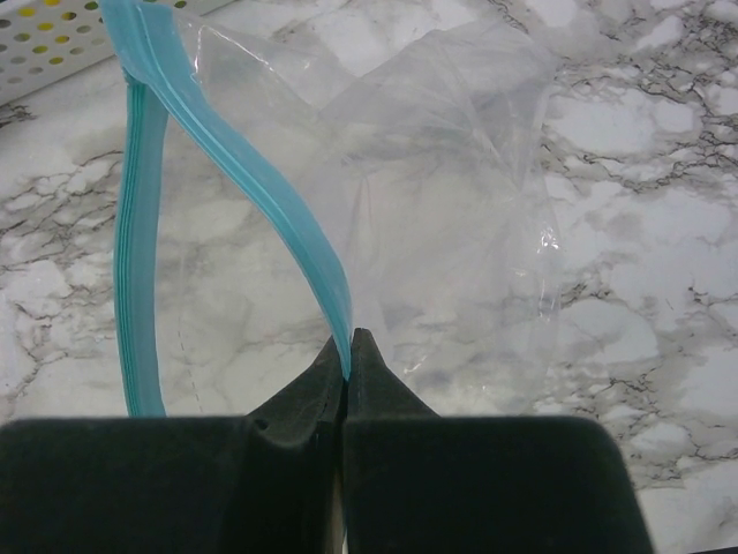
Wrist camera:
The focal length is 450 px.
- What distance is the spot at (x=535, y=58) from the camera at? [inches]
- About 13.2 in.
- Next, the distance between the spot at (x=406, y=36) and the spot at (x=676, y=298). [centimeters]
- About 28.2 cm.
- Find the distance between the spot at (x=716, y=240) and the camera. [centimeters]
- About 34.2 cm.
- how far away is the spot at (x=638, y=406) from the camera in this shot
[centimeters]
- About 34.0 cm.
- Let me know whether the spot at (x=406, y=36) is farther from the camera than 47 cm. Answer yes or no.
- No.
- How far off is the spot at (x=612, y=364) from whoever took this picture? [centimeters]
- About 33.8 cm.
